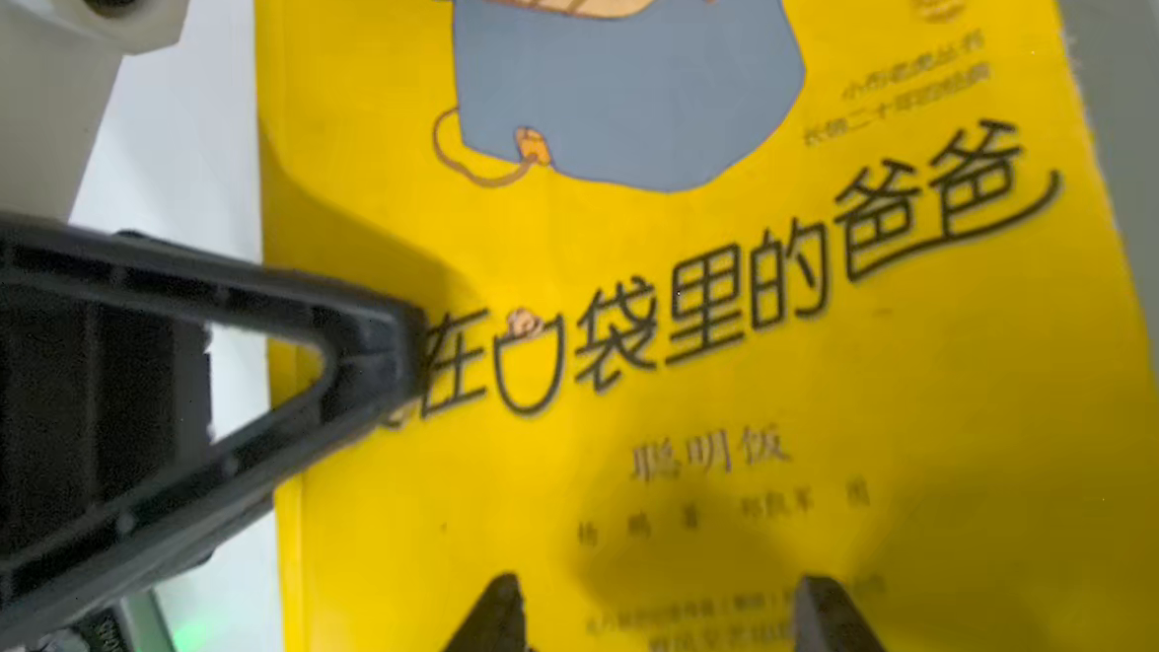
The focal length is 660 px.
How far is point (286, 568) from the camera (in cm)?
11.9
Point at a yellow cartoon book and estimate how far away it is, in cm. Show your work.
Pixel: (676, 115)
Edge pixels: (264, 228), (1094, 159)
Size in the image = sqrt((1094 - 264)**2 + (228 - 159)**2) = 833 px
Physical size ~ 14.1 cm
Distance = focal length * physical size / size in the image = 660 * 14.1 / 833 = 11.2 cm
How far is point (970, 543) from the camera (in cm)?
8.9
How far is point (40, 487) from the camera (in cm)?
11.1
